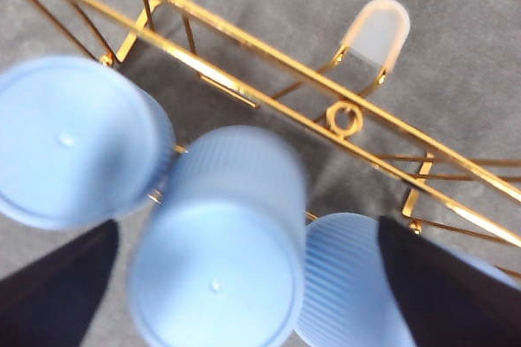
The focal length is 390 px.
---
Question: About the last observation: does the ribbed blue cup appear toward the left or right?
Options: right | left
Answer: left

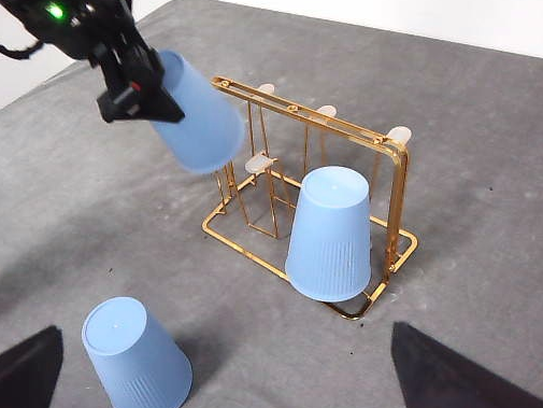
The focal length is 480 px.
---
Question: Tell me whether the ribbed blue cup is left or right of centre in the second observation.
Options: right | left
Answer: left

